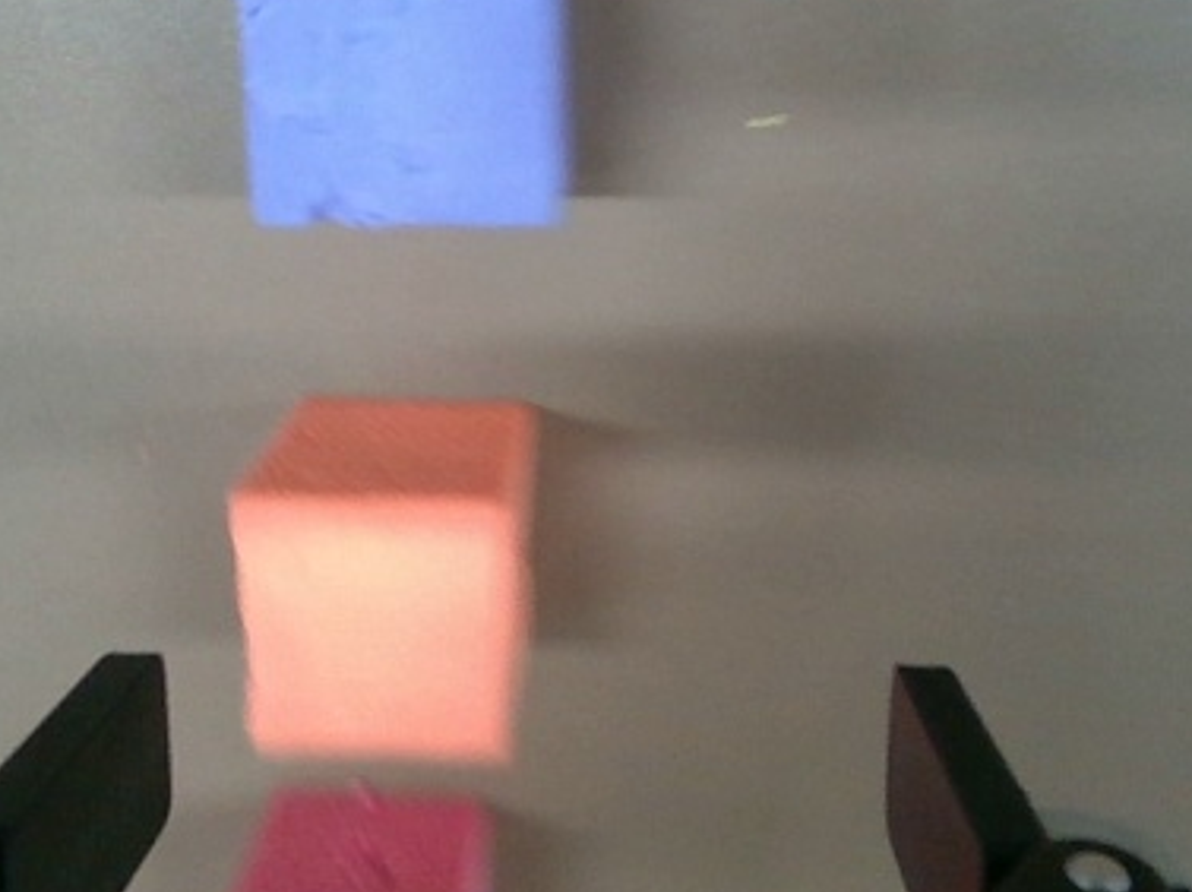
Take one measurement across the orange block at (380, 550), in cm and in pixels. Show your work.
Real span: about 8.4 cm
Edge pixels: (373, 753), (386, 403)
Apparent span = sqrt((386 - 373)^2 + (753 - 403)^2) = 350 px
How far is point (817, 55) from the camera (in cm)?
29.5
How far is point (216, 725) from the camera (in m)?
0.342
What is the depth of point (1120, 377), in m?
0.314
